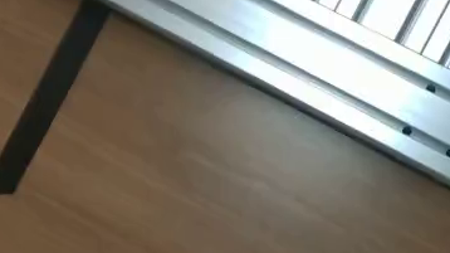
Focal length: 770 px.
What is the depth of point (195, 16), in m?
0.49
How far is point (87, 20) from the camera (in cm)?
56.0
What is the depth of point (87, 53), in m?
0.56
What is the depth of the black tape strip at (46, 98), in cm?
56.5
